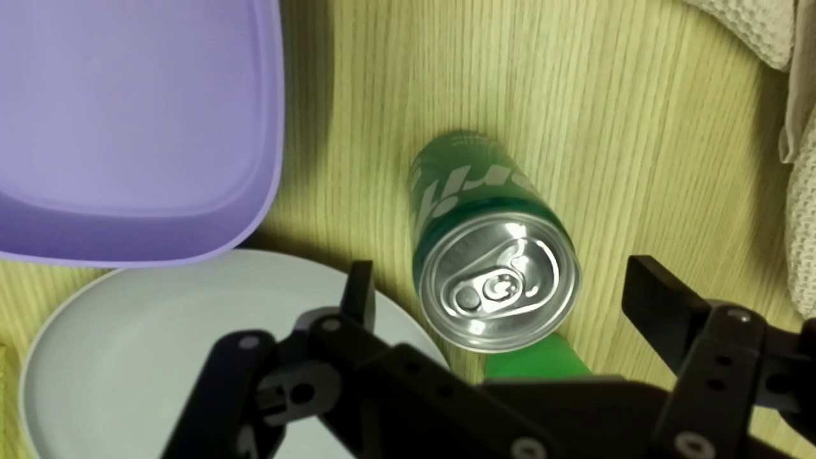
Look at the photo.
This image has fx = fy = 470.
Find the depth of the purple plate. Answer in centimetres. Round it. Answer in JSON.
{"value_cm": 22}
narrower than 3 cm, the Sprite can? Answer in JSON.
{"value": false}
